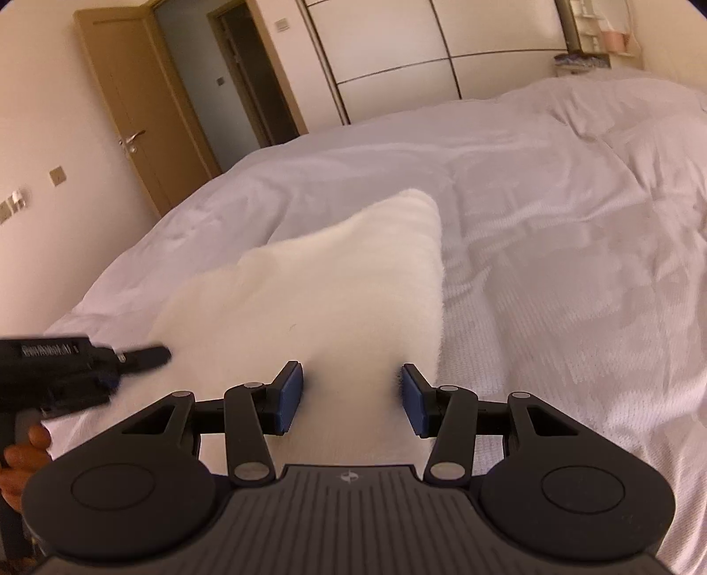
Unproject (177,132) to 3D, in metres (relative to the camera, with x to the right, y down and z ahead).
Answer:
(-1.203, -1.149, 1.778)

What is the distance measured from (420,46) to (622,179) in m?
1.838

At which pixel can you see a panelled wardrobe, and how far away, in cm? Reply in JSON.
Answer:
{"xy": [424, 49], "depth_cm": 155.2}

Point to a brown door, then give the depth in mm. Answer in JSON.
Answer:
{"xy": [128, 120], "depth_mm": 1369}

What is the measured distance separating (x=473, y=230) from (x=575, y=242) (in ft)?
0.397

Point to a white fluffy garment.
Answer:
(336,283)

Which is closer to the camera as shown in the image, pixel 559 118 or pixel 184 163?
pixel 559 118

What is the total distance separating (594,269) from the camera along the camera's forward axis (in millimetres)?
230

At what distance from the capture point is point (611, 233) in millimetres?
262

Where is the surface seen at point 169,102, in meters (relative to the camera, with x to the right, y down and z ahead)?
(-1.264, -1.364, 1.679)

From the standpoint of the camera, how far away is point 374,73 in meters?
1.711

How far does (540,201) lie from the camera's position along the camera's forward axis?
36.3 centimetres

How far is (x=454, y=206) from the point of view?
42.6 centimetres

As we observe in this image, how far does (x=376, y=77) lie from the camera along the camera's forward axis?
1.725m

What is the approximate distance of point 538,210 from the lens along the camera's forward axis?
35.2 cm

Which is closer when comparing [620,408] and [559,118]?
[620,408]

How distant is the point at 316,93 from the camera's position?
70.79 inches

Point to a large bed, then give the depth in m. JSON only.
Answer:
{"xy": [553, 212], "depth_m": 0.338}

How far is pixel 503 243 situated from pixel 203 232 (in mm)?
546

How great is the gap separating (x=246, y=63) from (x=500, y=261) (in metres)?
3.470

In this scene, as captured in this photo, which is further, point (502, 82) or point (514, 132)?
point (502, 82)
